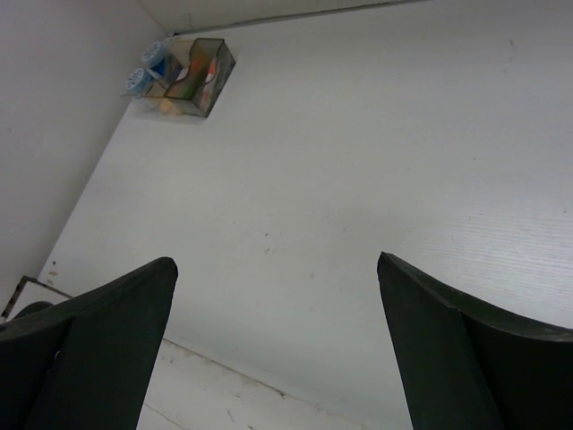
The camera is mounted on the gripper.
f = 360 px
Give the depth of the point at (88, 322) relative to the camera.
about 0.085m

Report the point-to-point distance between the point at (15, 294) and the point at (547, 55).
about 1.086m

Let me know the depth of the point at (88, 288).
about 0.692m

